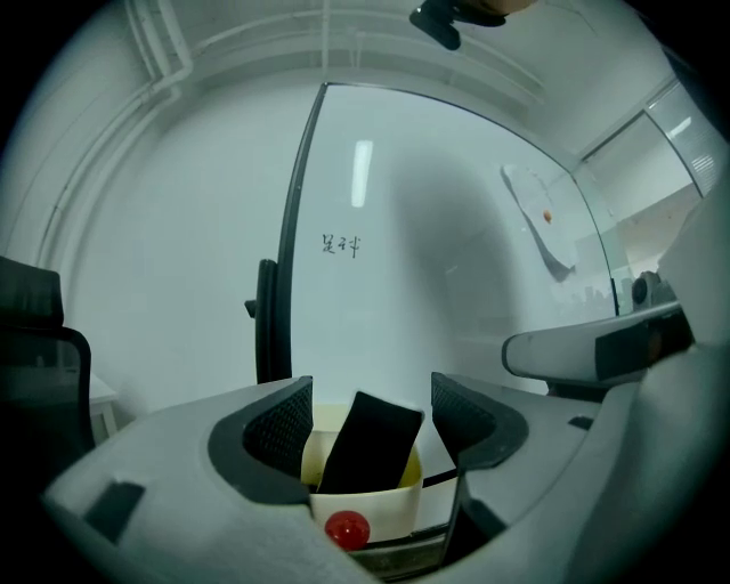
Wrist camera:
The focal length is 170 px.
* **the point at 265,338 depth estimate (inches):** 6.8
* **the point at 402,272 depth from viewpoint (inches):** 8.6
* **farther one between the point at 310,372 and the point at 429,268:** point at 429,268
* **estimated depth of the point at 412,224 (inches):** 9.2
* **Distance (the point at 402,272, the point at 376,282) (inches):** 1.4
